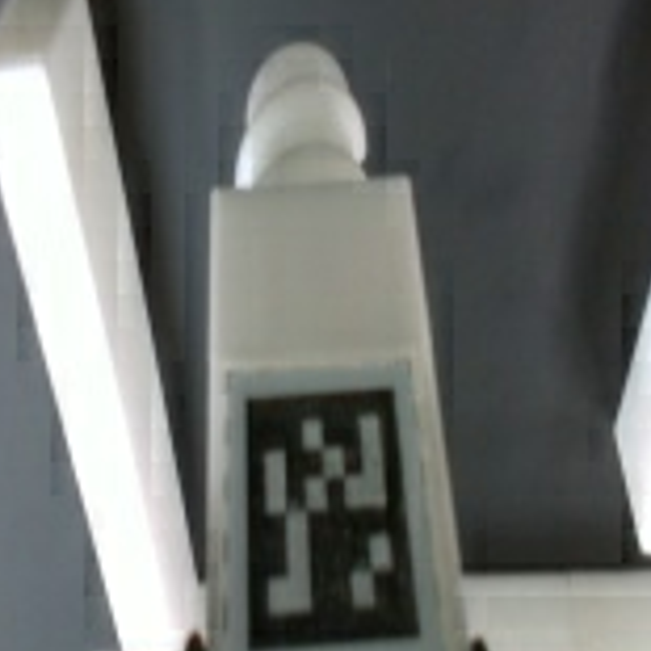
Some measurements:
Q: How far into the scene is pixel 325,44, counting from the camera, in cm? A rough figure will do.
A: 19
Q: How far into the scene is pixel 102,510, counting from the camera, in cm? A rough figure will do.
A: 22
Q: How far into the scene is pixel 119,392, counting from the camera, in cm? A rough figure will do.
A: 20
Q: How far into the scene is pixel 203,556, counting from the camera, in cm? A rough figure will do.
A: 27
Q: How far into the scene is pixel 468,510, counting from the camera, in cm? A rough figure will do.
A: 26
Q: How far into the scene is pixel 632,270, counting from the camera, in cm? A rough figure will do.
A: 21
